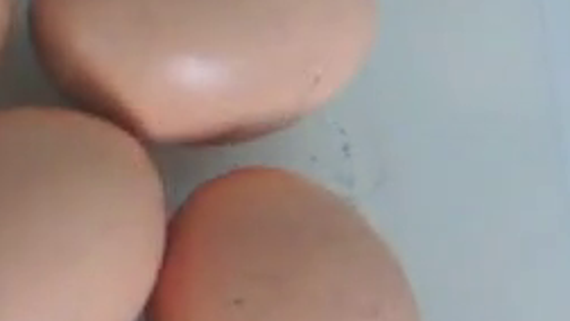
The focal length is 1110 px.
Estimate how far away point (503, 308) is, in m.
0.229
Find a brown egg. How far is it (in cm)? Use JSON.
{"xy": [202, 12], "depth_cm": 16.3}
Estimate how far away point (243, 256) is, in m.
0.162
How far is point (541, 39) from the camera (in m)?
0.241
